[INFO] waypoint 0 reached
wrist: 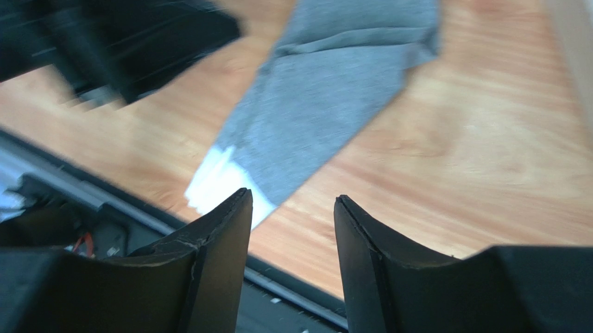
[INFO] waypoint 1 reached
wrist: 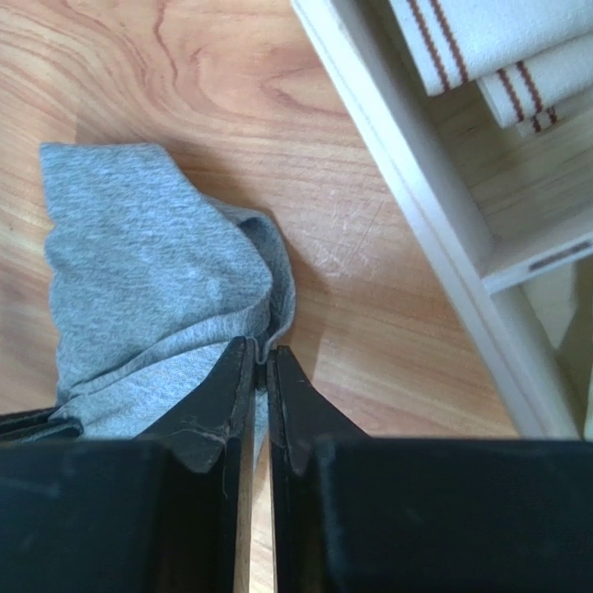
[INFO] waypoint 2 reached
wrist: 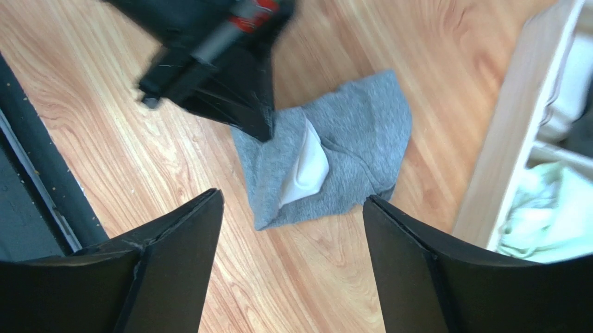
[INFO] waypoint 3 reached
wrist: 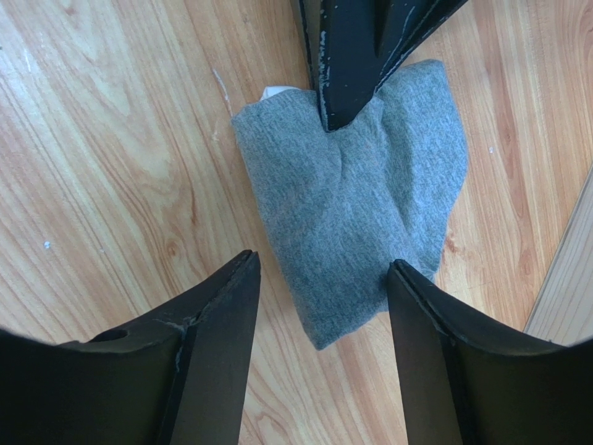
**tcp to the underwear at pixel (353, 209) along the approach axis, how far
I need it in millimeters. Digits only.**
18

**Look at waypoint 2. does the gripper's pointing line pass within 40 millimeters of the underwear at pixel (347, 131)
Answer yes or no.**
no

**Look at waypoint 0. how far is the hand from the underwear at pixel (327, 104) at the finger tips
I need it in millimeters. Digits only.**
122

